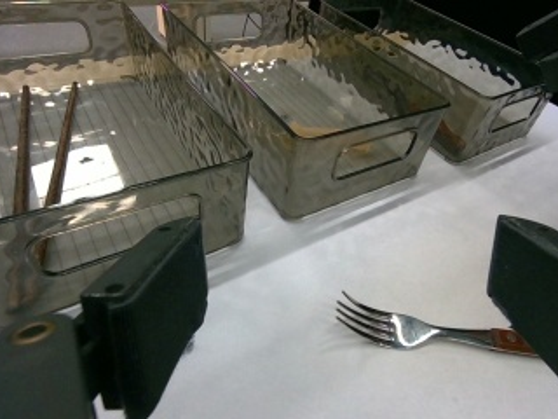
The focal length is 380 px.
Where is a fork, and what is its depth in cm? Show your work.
Location: (394, 330)
Opposite edges: (339, 313), (518, 354)
Apparent size = √((518 − 339)² + (354 − 313)²) = 184 px
Physical size ≈ 11.5 cm
Distance from the camera = focal length × physical size ÷ apparent size = 380 × 11.5 ÷ 184 = 23.8 cm
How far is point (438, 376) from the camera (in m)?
0.220
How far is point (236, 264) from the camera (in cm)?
25.4
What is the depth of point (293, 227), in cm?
28.6
